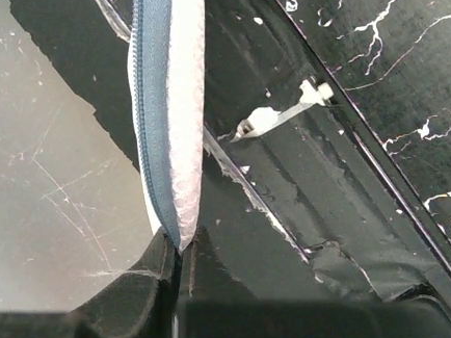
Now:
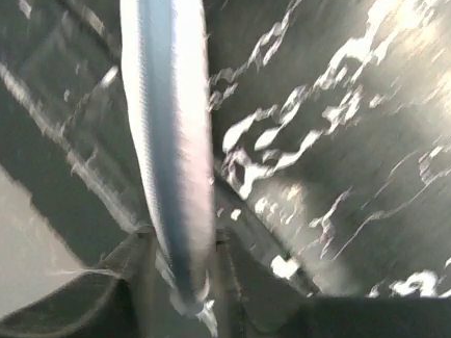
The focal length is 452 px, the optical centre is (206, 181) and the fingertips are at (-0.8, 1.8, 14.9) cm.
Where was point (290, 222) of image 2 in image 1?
[328, 26]
